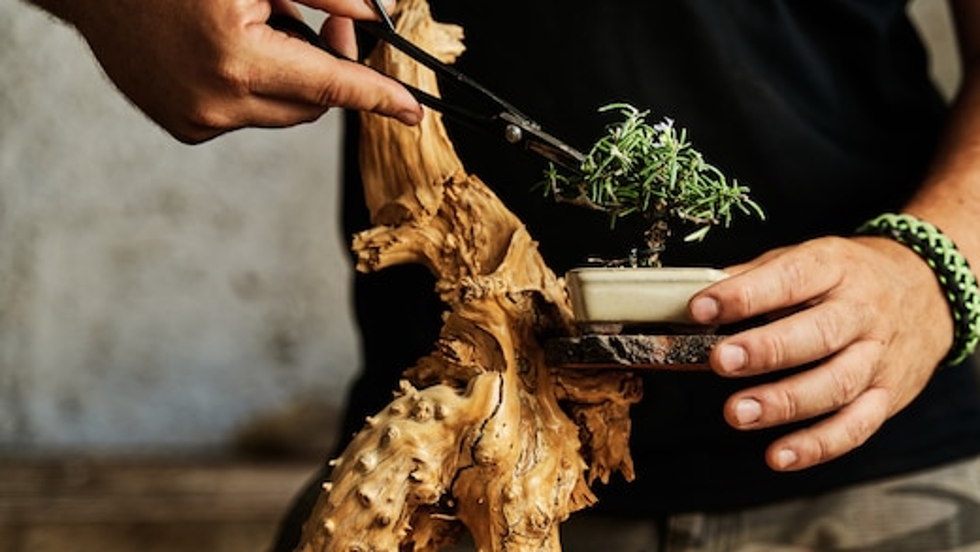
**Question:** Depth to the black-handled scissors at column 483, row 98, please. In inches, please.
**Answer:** Somewhere near 48 in.

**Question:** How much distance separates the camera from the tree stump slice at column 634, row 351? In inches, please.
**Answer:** It's about 46 in away.

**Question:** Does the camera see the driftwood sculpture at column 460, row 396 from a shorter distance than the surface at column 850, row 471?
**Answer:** yes

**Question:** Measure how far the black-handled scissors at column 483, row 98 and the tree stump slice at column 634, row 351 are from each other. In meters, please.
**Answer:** My estimate is 0.17 m.

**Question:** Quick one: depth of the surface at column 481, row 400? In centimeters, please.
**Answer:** 121 cm from the camera.

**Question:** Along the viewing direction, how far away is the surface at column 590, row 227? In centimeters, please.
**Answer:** The surface at column 590, row 227 sits about 139 cm away.

